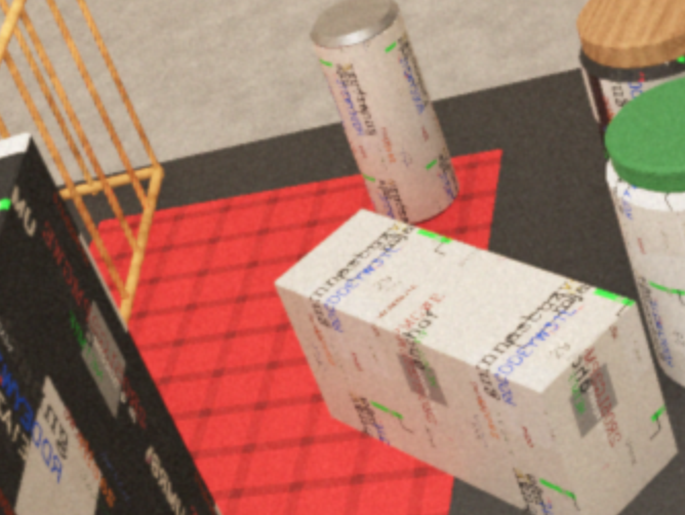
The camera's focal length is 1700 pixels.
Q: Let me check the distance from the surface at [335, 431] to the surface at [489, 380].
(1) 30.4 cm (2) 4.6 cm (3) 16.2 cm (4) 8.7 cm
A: 3
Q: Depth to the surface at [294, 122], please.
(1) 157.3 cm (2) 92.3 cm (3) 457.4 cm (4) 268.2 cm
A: 4
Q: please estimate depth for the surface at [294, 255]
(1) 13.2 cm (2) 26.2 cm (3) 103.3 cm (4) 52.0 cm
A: 3
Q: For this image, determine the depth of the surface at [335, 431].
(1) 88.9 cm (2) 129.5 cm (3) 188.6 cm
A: 1
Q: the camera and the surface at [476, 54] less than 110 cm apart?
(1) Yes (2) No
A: 2
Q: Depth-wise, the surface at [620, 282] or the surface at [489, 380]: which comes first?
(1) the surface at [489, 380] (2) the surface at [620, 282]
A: 1
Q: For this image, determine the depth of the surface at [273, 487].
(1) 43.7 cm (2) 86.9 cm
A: 2
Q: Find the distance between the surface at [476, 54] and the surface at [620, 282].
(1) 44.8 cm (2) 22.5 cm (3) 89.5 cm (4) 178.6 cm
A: 4
